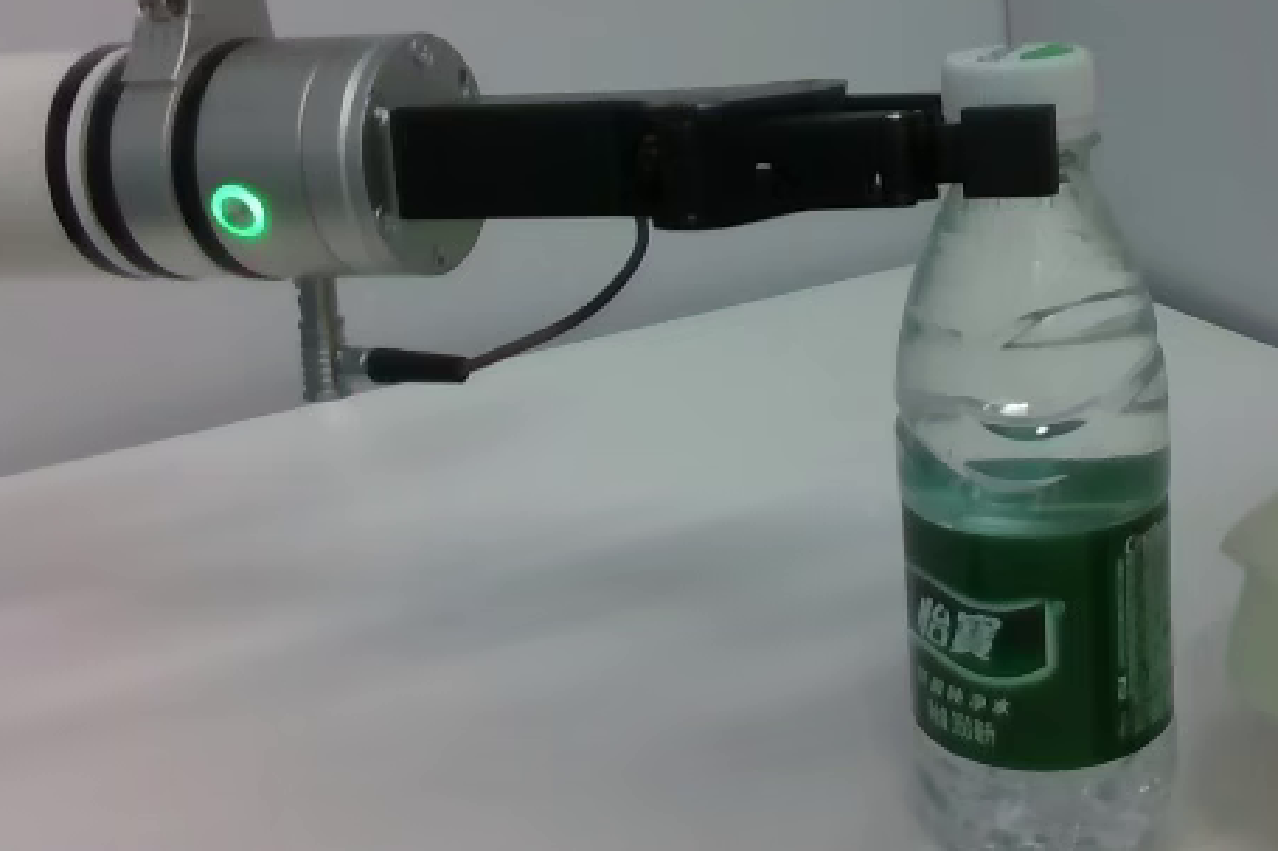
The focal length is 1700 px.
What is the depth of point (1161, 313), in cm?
74.9
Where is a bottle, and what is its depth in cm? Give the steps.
Position in the image: (1029, 380)
Opposite edges: (900, 463), (1167, 458)
Size in pixels = sqrt((1167 - 900)^2 + (463 - 458)^2) = 267 px
True size ≈ 5.6 cm
Distance = focal length * true size / size in pixels = 1700 * 5.6 / 267 = 35.7 cm
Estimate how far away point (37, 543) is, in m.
0.616
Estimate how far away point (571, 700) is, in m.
0.468
